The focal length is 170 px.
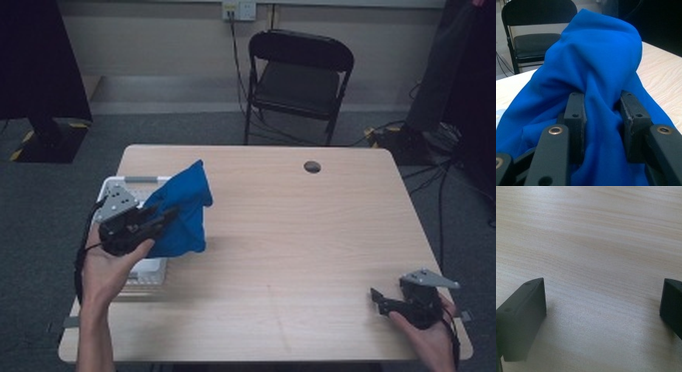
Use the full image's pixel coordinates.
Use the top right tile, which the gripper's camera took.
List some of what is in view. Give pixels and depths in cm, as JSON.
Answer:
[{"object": "blue cloth", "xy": [594, 73], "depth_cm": 9.6}]

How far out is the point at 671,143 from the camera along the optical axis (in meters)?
0.063

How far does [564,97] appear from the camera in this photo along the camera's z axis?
111 millimetres

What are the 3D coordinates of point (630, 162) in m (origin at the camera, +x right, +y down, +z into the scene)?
(0.019, 0.032, 0.078)

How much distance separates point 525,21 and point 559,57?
1.019m

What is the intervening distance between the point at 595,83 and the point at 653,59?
57.1cm

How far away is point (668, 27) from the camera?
1.169 m

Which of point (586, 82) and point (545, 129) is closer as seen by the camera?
point (545, 129)

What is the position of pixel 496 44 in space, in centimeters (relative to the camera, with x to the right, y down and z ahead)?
(-75.0, -39.2, 133.3)

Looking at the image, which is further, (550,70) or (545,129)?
(550,70)

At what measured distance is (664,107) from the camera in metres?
0.405

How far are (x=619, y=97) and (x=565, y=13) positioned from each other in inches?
41.12

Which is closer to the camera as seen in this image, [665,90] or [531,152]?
[531,152]

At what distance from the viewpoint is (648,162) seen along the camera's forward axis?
0.071 metres

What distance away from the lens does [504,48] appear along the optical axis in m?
1.378

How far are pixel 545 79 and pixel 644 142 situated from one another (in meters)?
0.068

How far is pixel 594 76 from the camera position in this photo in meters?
0.096

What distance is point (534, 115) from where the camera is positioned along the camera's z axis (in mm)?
115
